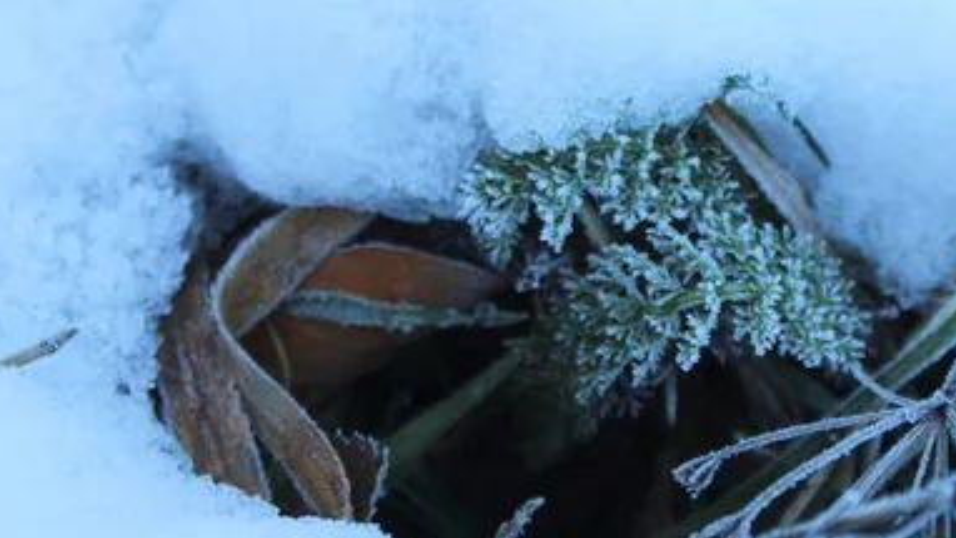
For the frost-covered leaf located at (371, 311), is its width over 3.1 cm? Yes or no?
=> No.
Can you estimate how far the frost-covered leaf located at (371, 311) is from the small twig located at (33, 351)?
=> 5.9 cm.
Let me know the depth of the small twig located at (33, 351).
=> 30.1 cm.
